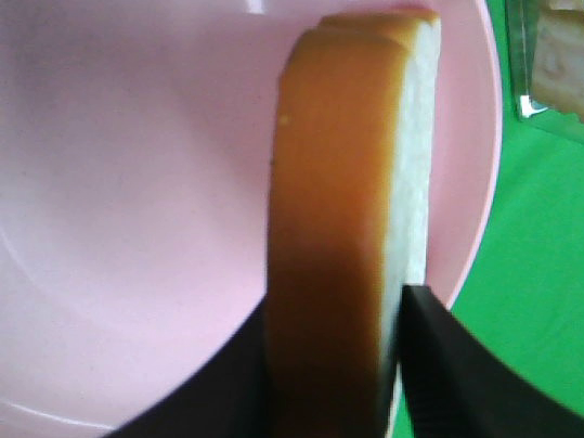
Measured against the slice at pixel 350,149 and the plate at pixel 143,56, the gripper tips sit closer to the slice.
